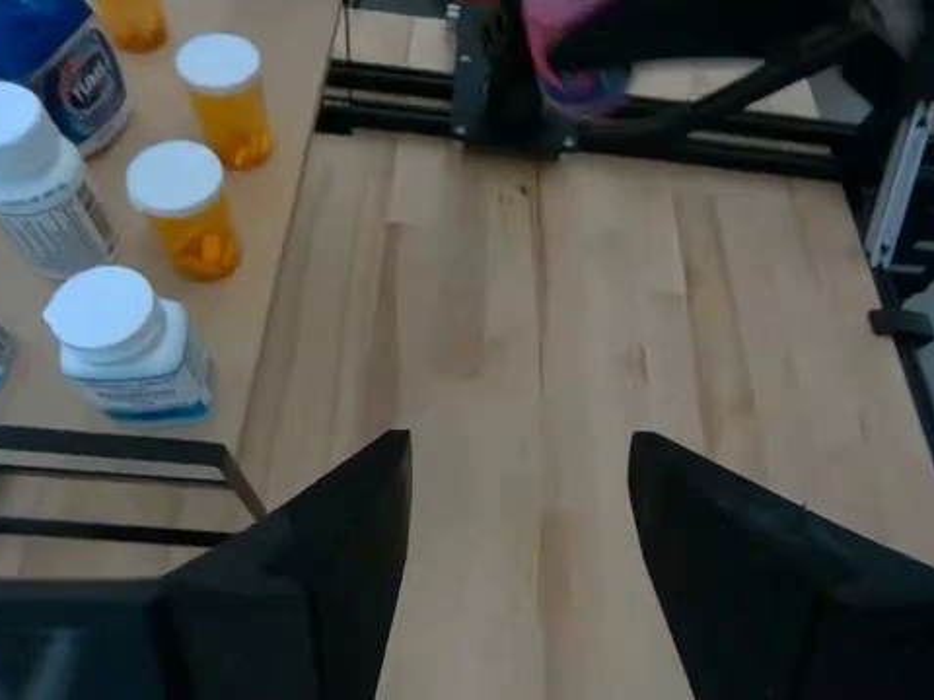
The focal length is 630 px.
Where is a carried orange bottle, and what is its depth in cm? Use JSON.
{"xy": [220, 57], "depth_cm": 34.7}
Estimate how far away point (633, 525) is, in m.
0.469
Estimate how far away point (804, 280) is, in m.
0.604
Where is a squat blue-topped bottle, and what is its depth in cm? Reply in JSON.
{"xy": [43, 47], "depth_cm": 32.1}
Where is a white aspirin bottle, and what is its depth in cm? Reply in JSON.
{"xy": [133, 360], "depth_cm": 25.7}
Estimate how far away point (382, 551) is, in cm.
8.2
